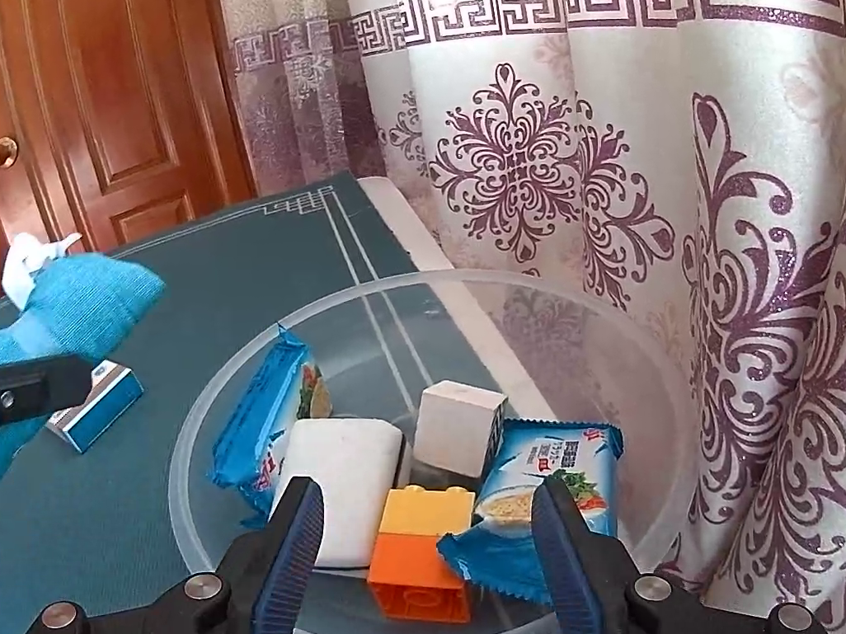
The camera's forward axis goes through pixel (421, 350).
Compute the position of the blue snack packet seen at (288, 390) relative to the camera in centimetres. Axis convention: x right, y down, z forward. (-5.8, 1.5, 21.1)
